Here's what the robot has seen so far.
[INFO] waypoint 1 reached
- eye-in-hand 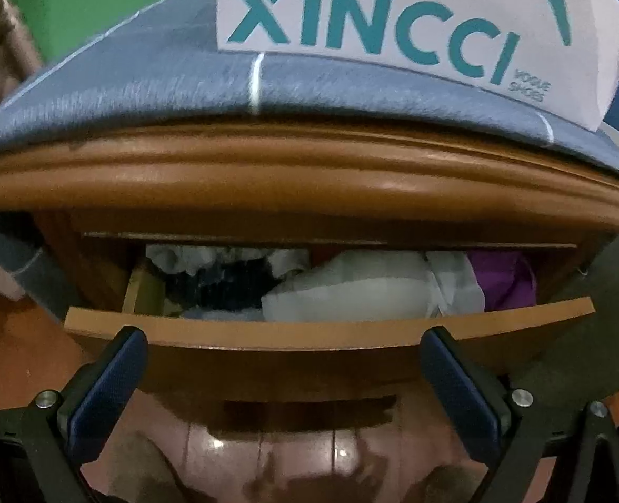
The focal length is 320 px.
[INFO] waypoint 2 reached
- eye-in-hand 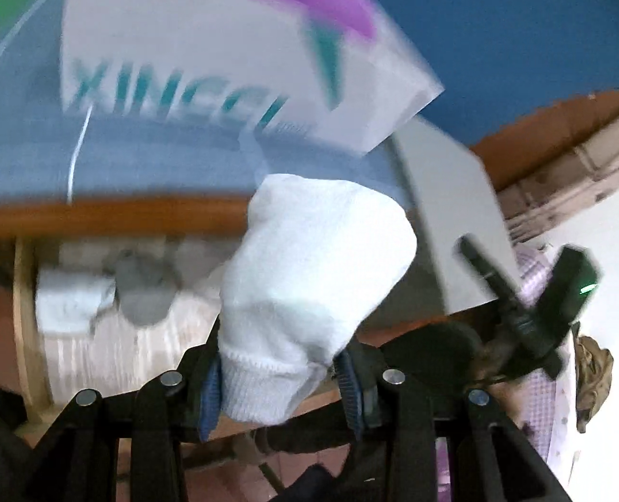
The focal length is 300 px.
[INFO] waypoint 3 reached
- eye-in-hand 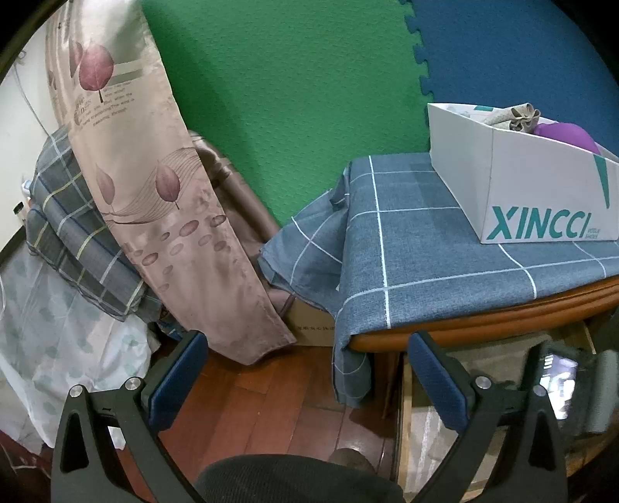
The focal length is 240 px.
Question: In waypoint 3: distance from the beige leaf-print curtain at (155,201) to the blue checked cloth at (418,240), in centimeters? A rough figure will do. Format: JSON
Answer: {"value_cm": 50}

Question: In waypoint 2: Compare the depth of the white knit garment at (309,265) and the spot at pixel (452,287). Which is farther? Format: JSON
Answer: {"value": "spot at pixel (452,287)"}

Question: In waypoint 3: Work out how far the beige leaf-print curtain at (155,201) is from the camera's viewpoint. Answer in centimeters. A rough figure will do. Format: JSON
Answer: {"value_cm": 43}

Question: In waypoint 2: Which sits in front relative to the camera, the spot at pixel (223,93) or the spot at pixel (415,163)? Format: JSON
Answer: {"value": "spot at pixel (223,93)"}

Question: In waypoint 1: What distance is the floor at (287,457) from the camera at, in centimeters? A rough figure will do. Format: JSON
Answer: {"value_cm": 47}

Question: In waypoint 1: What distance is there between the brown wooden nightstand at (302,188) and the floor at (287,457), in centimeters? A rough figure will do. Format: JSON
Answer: {"value_cm": 52}

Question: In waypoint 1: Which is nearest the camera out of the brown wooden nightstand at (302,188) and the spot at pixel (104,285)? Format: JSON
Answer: {"value": "brown wooden nightstand at (302,188)"}

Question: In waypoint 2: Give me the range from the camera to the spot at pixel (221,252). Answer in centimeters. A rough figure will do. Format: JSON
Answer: {"value_cm": 40}

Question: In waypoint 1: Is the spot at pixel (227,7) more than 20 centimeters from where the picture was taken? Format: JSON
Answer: {"value": false}

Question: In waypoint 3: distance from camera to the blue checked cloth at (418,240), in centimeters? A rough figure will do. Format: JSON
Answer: {"value_cm": 21}

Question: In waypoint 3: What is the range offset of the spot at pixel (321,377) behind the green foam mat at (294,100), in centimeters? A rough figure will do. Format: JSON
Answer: {"value_cm": 16}

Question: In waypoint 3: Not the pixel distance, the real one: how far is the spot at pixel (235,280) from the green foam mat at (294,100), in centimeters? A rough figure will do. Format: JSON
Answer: {"value_cm": 44}

